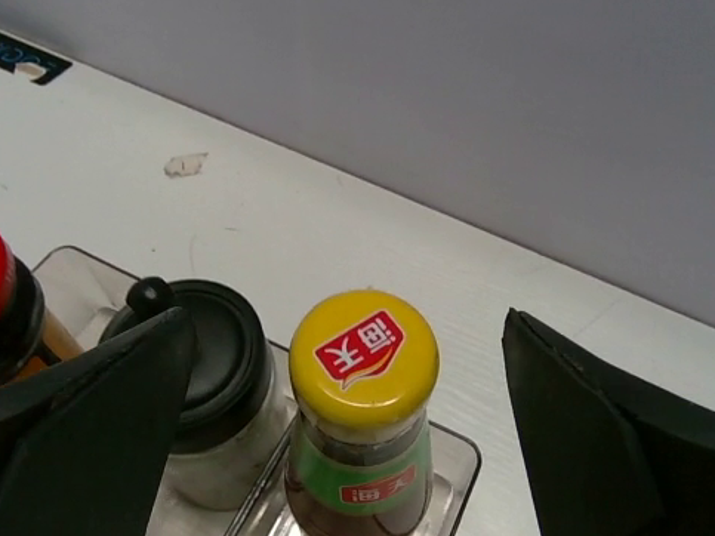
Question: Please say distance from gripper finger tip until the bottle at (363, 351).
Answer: Approx. 0.027 m

